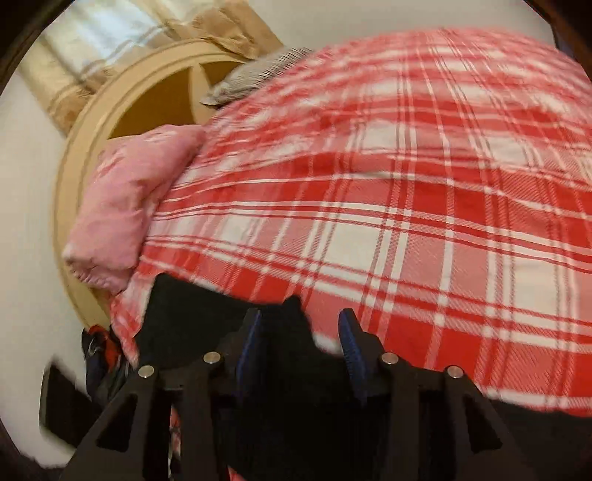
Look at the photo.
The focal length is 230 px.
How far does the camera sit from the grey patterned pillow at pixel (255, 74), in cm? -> approximately 80cm
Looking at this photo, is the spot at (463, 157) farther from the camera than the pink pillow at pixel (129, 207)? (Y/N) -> N
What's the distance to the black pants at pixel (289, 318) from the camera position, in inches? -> approximately 7in
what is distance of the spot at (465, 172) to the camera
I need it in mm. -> approximately 168mm
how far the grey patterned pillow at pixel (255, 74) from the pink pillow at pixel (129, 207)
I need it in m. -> approximately 0.84m
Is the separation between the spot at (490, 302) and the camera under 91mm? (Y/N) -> N
